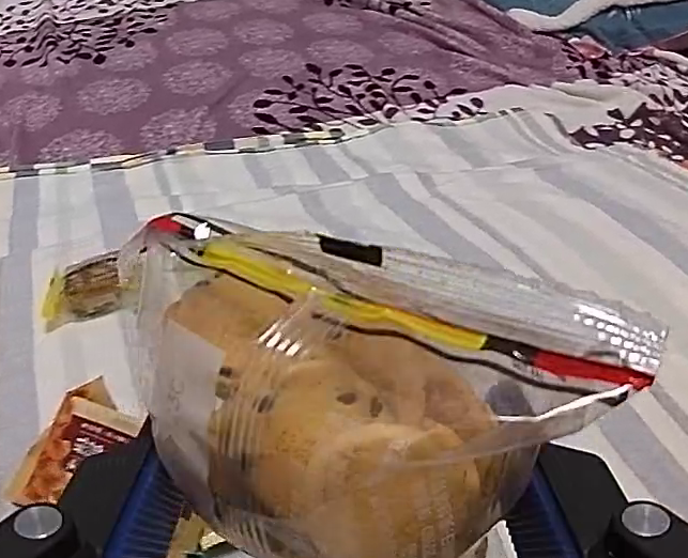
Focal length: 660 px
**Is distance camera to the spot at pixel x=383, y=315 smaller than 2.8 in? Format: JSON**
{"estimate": false}

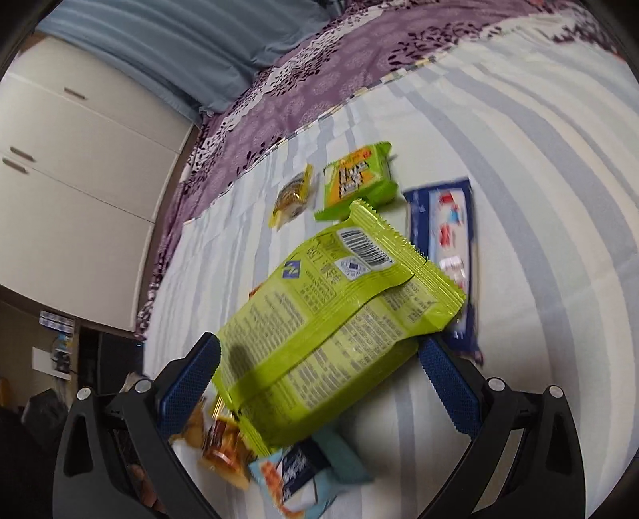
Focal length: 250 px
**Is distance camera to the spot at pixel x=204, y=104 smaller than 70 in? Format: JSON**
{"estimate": true}

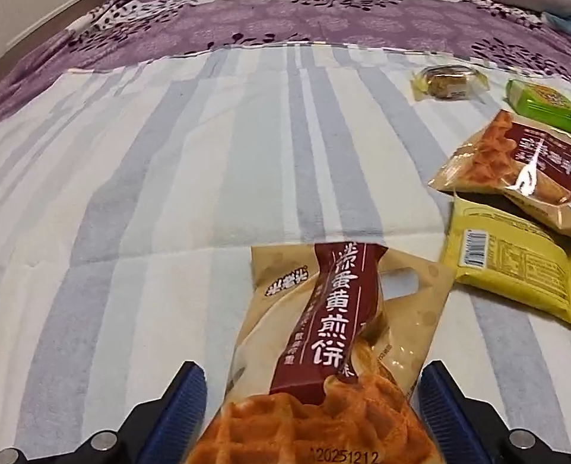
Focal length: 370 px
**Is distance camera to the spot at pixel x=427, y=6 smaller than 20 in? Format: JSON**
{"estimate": false}

